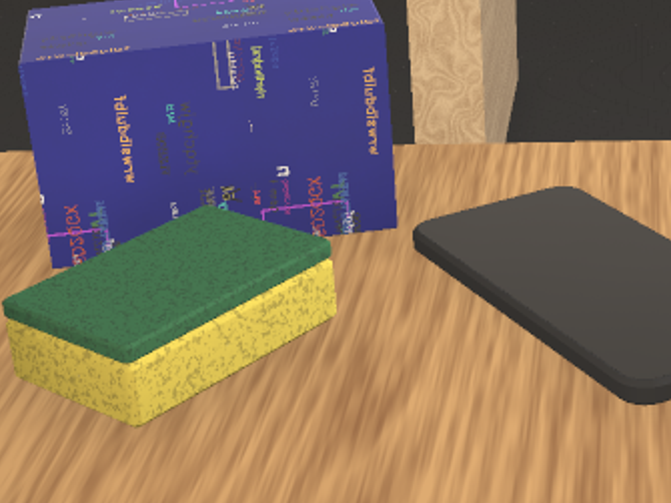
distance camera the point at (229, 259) The depth is 52.2 centimeters.
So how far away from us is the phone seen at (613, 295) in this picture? I'd say 52.1 centimeters.
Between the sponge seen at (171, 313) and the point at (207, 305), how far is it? Around 1.1 centimeters, point to point.
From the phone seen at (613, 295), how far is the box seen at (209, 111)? Best guess: 15.5 centimeters.
